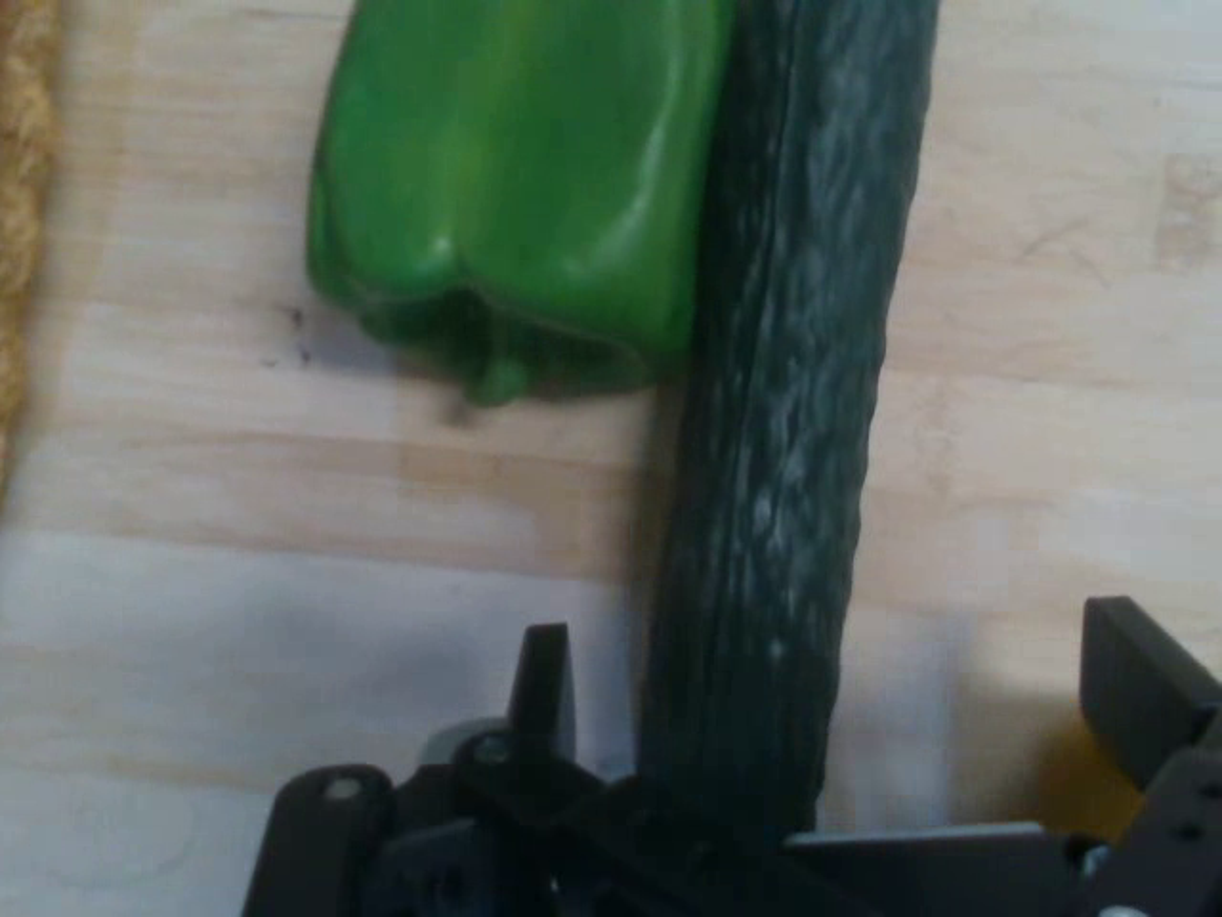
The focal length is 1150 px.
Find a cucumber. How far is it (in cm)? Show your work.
Pixel: (793, 440)
Opposite edges: (686, 392), (871, 421)
Apparent size = sqrt((871 - 686)**2 + (421 - 392)**2) = 187 px
Physical size ~ 3.2 cm
Depth = focal length * physical size / apparent size = 1150 * 3.2 / 187 = 19.7 cm
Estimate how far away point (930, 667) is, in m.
0.223
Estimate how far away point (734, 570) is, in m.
0.193
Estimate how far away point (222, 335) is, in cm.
23.5
